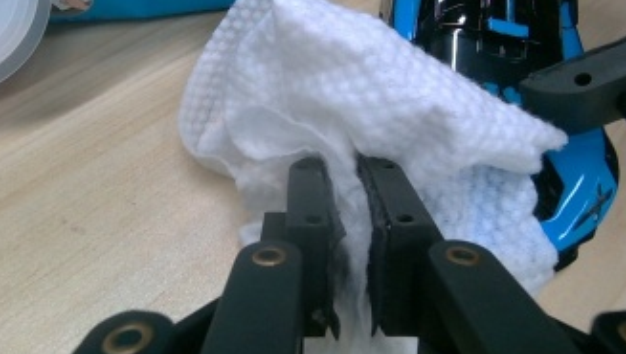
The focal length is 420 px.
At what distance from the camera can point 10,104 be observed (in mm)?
121

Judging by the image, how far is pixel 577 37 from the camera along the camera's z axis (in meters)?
0.134

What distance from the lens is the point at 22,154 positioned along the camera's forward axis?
0.376 ft

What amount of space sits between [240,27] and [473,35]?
6.6 centimetres

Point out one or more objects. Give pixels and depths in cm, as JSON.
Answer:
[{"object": "glossy blue-and-black car", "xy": [510, 22], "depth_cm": 11.6}, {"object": "white wet wipe", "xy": [357, 115], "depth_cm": 8.4}]

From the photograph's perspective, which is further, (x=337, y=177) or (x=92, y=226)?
(x=92, y=226)

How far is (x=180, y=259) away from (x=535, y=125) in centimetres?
9.0

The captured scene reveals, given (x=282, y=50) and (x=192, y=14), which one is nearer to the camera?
(x=282, y=50)

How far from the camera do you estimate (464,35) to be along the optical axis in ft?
0.385

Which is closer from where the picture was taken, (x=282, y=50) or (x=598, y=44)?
(x=282, y=50)

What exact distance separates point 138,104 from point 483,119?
0.100 metres

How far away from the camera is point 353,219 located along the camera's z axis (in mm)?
83

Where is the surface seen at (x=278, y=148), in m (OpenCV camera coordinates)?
(-0.007, -0.006, 0.089)

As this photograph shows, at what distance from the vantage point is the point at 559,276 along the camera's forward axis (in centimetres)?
12.2

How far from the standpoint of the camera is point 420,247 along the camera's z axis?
6.9 centimetres

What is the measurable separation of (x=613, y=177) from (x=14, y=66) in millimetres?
160

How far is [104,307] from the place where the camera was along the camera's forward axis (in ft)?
0.329

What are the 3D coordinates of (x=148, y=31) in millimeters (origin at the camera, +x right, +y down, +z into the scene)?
(-57, -50, 141)
